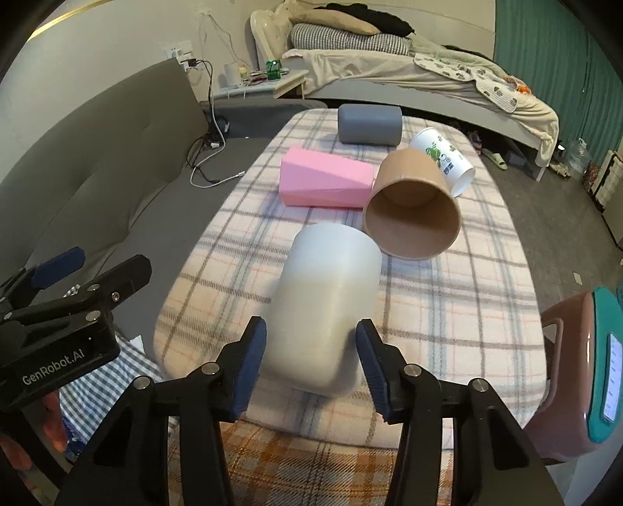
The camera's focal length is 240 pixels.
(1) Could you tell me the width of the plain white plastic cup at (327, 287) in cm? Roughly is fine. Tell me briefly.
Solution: About 6 centimeters.
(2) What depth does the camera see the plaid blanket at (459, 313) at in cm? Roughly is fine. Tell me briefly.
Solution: About 18 centimeters.
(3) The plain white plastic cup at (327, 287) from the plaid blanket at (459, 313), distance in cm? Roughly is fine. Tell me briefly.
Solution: About 14 centimeters apart.
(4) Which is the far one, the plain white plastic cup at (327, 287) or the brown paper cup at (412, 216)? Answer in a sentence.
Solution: That's the brown paper cup.
